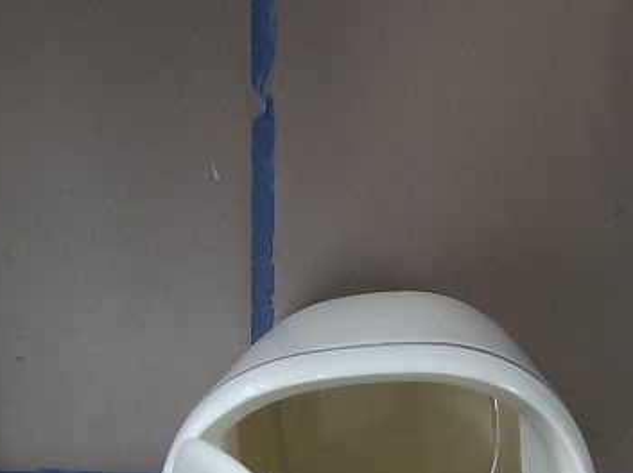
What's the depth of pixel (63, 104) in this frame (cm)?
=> 36.0 cm.
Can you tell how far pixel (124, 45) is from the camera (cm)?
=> About 35.4 cm from the camera.
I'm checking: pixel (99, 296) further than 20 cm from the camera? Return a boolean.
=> True
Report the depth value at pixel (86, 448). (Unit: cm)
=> The depth is 38.1 cm.
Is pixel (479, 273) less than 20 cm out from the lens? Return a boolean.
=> False
